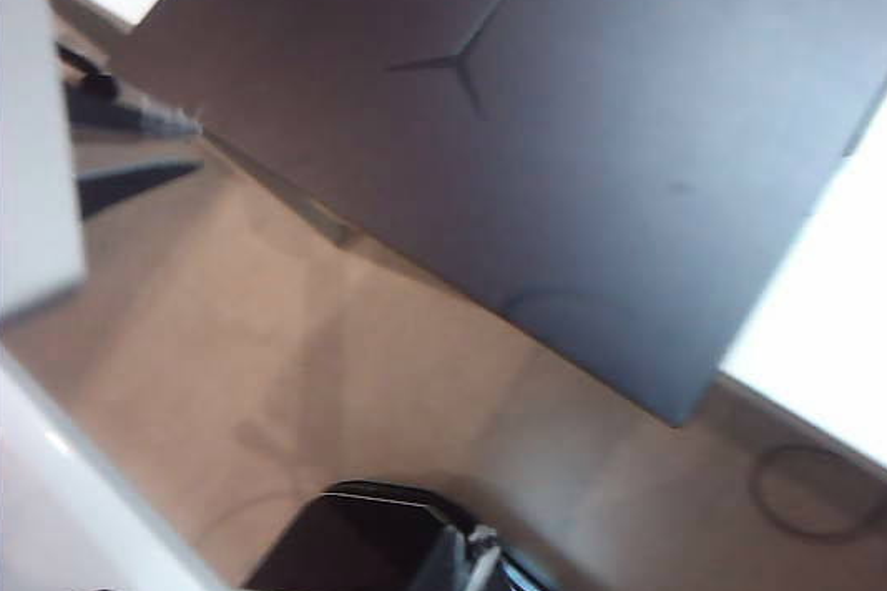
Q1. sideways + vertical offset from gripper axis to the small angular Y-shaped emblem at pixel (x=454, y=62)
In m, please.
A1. 0.036 to the left and 0.038 down

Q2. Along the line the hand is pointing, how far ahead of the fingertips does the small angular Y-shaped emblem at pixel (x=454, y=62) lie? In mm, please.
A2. 297

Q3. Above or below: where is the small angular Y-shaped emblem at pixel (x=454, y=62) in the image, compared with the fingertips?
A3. above

